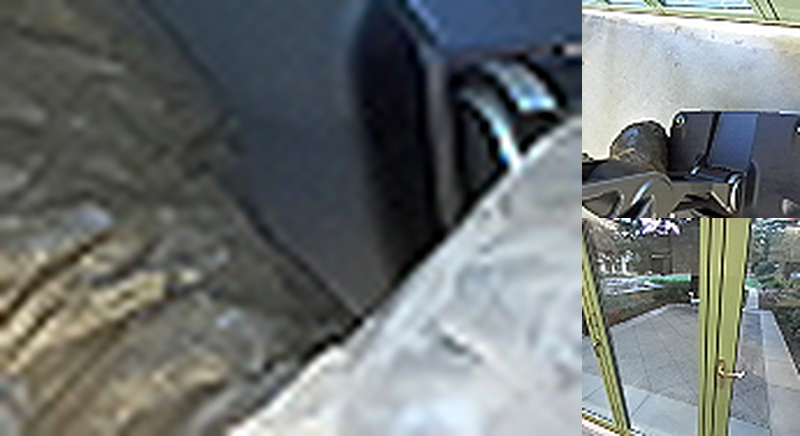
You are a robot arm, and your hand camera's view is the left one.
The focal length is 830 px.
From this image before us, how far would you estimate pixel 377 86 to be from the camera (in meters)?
0.421

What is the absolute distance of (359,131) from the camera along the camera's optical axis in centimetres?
41.8

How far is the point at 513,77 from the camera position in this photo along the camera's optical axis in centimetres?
37.0

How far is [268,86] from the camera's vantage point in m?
0.413

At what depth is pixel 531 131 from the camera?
34.2cm

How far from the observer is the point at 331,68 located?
418mm

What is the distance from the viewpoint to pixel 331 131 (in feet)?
1.364

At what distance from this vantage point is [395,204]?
1.372 ft

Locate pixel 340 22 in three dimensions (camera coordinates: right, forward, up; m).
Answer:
(0.026, 0.420, 0.101)

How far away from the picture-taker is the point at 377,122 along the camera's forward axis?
1.376 ft
